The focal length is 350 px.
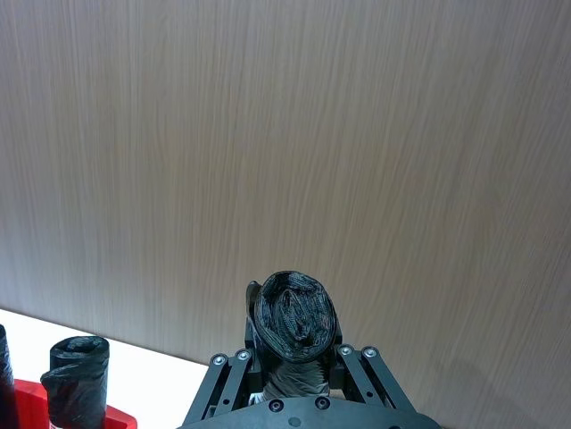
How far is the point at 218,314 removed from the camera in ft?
1.63

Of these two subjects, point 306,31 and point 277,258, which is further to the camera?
point 277,258

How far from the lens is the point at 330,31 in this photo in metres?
0.35

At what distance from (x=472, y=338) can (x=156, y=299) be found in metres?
0.43

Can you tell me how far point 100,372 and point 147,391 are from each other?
195 mm

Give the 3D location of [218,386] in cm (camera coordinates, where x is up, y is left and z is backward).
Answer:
(-6.3, 2.4, -12.9)

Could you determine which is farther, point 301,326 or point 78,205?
point 78,205

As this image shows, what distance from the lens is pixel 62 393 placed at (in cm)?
29.6

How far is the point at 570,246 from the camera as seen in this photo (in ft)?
1.21

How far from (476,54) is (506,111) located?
0.06m

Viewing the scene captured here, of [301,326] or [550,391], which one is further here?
[550,391]

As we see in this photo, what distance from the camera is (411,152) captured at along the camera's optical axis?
0.37 meters

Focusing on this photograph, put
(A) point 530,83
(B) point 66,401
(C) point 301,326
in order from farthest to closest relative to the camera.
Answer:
(A) point 530,83, (B) point 66,401, (C) point 301,326

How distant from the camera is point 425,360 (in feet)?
1.48

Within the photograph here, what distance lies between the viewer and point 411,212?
39.3 cm

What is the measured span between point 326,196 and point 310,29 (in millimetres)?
177

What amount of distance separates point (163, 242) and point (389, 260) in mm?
295

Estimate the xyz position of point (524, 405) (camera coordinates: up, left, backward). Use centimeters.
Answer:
(-24.0, -30.3, -44.0)

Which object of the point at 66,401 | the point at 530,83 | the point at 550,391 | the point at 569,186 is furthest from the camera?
the point at 550,391

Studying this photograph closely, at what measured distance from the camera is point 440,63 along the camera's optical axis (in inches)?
13.38

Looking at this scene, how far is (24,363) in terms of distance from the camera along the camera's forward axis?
49.2 centimetres

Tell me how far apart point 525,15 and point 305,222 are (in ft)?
0.95

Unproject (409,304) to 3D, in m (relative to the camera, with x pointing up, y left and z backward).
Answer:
(-0.109, -0.154, -0.429)
